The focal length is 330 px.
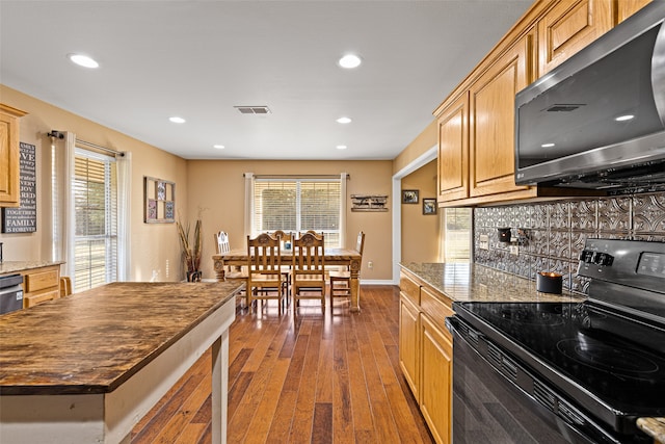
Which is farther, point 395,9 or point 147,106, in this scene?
point 147,106

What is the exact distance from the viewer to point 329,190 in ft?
20.7

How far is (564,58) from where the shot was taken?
122cm

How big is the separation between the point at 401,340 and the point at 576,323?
1538 millimetres

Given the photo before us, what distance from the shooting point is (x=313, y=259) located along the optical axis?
4.58 metres

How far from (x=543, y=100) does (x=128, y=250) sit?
4.87 metres

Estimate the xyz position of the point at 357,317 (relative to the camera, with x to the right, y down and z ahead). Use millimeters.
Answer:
(323, 1212, 4176)

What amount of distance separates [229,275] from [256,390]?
241cm

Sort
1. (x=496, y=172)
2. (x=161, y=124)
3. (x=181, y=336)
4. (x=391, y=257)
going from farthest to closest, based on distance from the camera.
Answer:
1. (x=391, y=257)
2. (x=161, y=124)
3. (x=496, y=172)
4. (x=181, y=336)

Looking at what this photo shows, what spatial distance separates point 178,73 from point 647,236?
3.02 m

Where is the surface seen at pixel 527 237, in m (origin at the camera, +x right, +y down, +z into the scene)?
(1.16, 0.09, 1.97)

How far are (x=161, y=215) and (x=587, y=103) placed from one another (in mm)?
5710

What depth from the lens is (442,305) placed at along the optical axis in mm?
1602

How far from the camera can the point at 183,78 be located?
270 cm

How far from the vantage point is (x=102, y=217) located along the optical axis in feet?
13.9

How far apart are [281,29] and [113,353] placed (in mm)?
1955

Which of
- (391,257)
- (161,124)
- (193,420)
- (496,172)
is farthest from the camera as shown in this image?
(391,257)

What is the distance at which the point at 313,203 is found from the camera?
6.32 m

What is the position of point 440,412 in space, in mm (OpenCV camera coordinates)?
(534, 945, 1637)

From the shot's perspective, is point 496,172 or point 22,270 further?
point 22,270

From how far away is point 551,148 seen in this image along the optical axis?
1169mm

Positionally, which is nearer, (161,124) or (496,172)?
(496,172)

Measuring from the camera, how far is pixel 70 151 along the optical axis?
11.3ft
